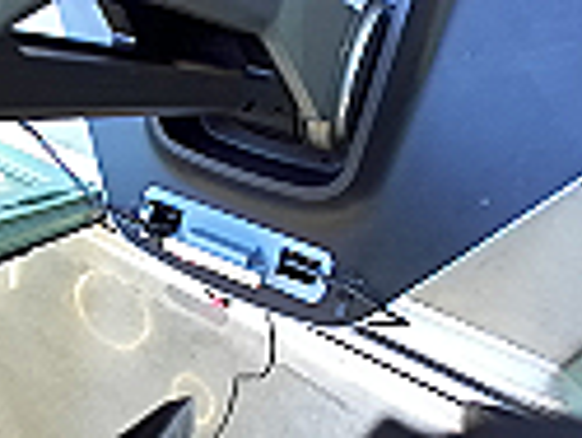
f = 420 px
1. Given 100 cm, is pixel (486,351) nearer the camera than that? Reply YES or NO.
YES
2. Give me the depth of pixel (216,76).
approx. 21.1 cm
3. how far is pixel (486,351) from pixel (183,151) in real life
approx. 55.2 cm
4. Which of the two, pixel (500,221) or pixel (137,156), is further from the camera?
pixel (137,156)
